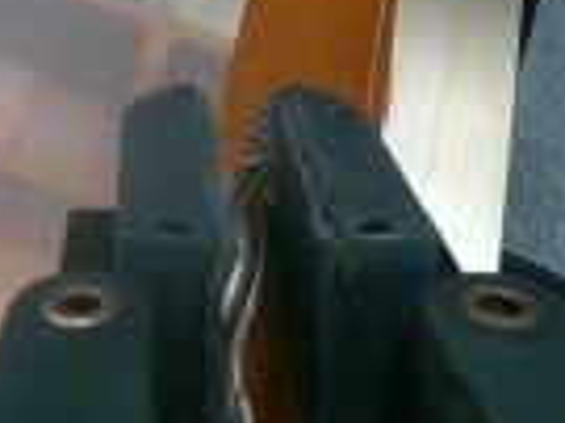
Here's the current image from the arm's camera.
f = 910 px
Looking at this photo, what's the depth of the surface at column 420, row 52? 39.9 centimeters
Looking at this photo, what's the depth of the surface at column 491, row 148? 39.3 centimeters
Looking at this photo, what's the depth of the surface at column 391, row 391? 8.5 centimeters
